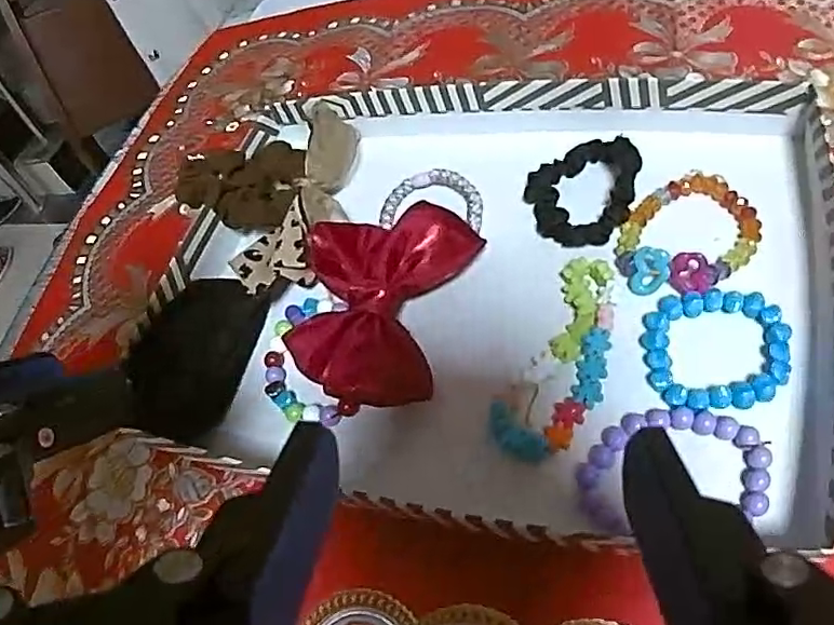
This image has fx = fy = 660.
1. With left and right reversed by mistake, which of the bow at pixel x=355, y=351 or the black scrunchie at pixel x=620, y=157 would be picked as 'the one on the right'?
The bow
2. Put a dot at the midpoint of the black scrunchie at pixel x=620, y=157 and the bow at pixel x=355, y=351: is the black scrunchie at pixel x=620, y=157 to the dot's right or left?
Right
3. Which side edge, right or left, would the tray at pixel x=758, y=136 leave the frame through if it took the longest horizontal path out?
Left
